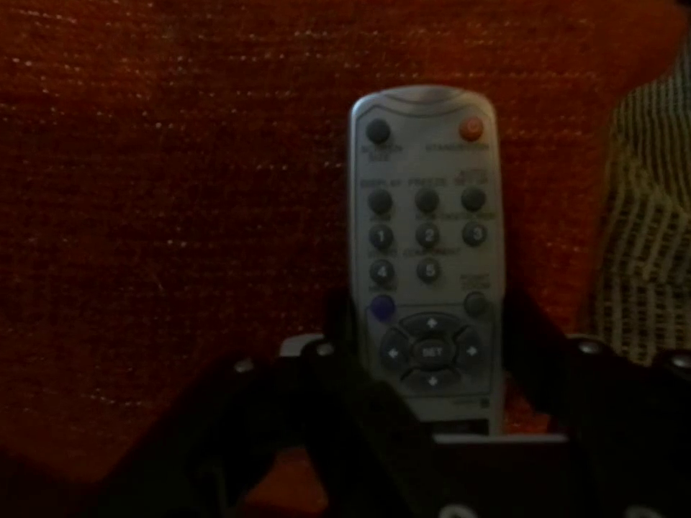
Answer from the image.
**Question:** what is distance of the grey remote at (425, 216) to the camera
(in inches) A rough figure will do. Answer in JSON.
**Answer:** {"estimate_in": 6}

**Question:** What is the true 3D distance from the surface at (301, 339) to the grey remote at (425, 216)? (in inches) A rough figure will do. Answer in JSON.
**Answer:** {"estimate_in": 2}

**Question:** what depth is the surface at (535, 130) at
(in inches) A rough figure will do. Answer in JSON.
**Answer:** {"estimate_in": 7}

